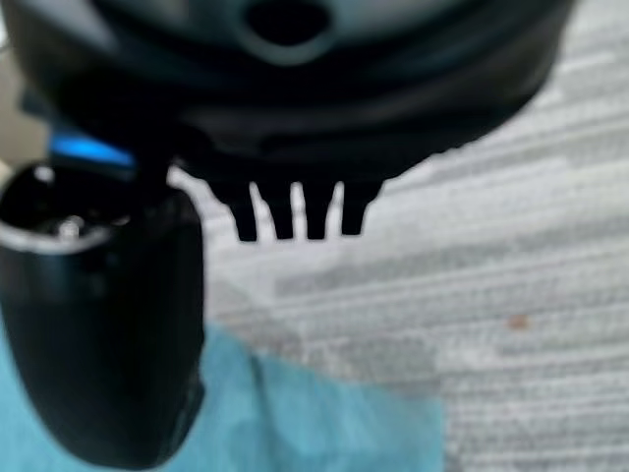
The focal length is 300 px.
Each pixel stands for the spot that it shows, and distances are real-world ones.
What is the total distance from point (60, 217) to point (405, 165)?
0.260ft

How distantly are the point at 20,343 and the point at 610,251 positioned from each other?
0.434 m

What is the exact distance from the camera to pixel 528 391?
0.254 metres

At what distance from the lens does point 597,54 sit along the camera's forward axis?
48.0 centimetres

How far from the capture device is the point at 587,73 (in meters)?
0.462

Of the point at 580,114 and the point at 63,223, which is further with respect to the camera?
the point at 580,114

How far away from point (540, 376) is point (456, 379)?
0.222ft

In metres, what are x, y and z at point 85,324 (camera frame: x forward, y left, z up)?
(0.064, 0.049, -0.017)

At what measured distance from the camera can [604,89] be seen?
43.0cm

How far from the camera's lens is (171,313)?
80mm

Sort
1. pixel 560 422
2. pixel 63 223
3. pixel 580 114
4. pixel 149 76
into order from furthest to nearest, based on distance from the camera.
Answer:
1. pixel 580 114
2. pixel 560 422
3. pixel 63 223
4. pixel 149 76

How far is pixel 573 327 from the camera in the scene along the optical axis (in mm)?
271

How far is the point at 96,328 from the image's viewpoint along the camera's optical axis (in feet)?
0.215

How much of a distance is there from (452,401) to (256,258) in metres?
0.297

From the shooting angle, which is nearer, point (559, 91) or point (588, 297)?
point (588, 297)

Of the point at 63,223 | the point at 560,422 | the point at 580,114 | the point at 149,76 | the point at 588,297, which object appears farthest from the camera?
the point at 580,114

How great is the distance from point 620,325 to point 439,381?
0.165m

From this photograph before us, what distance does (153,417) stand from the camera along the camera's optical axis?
0.283ft

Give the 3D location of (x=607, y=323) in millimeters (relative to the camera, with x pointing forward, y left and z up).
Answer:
(264, -264, -69)

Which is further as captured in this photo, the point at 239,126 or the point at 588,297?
the point at 588,297

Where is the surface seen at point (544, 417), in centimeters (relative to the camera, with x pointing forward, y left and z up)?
(24.0, -18.8, -13.9)

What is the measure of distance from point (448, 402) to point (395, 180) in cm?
30.2

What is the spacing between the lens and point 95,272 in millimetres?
62
